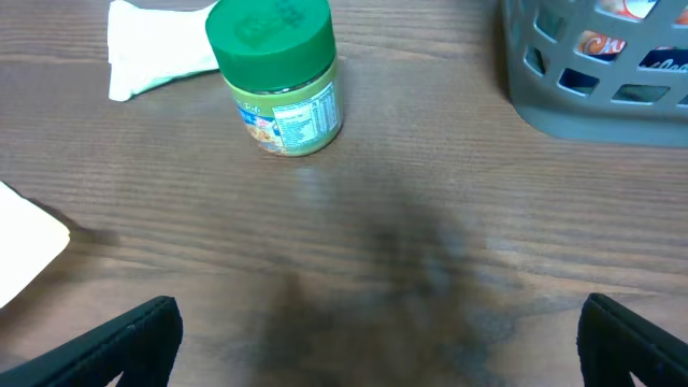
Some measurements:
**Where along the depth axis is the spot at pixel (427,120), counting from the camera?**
Roughly 0.246m.

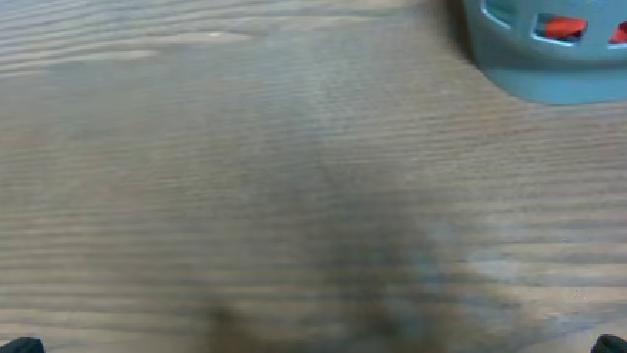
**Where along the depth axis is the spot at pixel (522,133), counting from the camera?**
Roughly 0.231m.

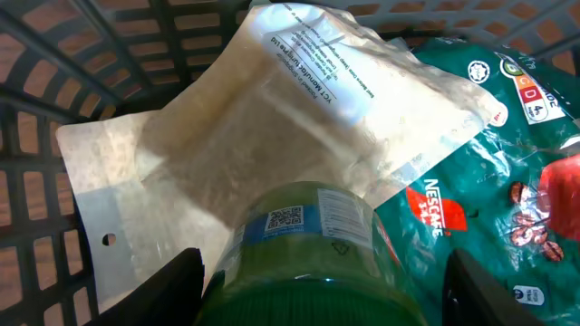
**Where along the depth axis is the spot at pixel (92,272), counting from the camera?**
Roughly 0.173m.

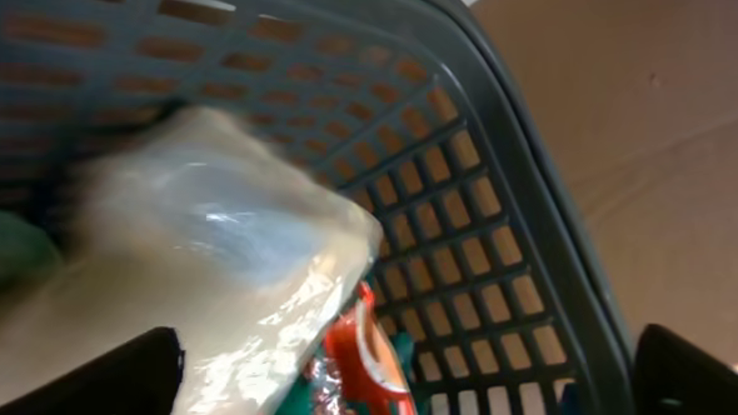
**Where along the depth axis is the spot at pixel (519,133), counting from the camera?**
Roughly 0.252m.

